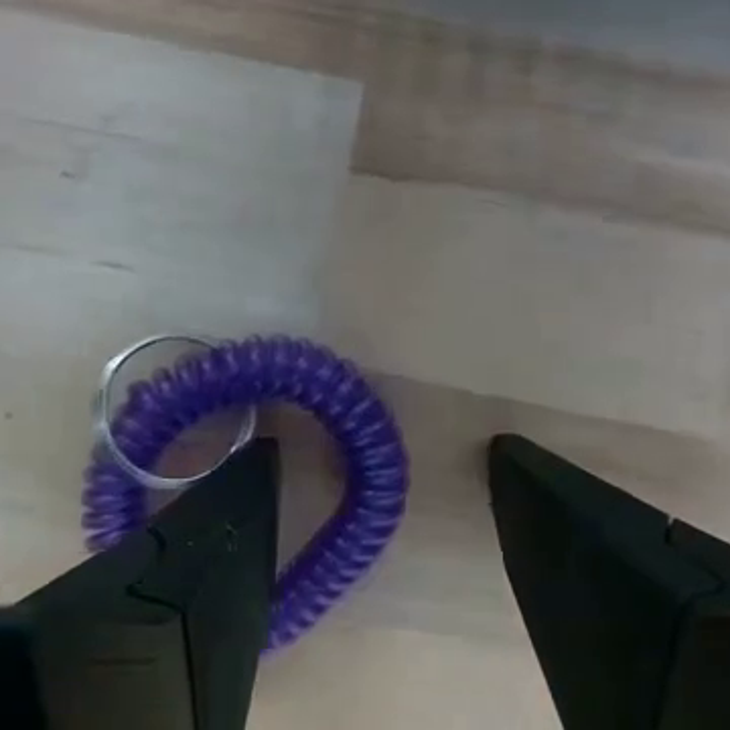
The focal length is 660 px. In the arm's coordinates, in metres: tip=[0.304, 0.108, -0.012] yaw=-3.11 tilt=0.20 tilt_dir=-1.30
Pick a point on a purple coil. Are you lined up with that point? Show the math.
Purple coil: at (252, 372)
Spot straight below the gripper: (402, 476)
Offset right in the image ≈ -0.023 m
Offset up in the image ≈ 0.019 m
Image right, in the arm's axes = (cos(yaw), sin(yaw)) = (cos(-3.11), sin(-3.11)) = (-1.000, -0.032)
Image up, in the arm's axes = (-sin(yaw), cos(yaw)) = (0.032, -1.000)
Move = offset right × image right + offset up × image up = -0.023 × (-1.000, -0.032) + 0.019 × (0.032, -1.000) = (0.024, -0.018) m
New position = tip + move = (0.304, 0.108) + (0.024, -0.018) = (0.328, 0.090) m
Distance to move = √(0.024² + (-0.018)²) = 0.030 m
Lined up (within 0.02 m)? 0.030 ≥ 0.02, so no
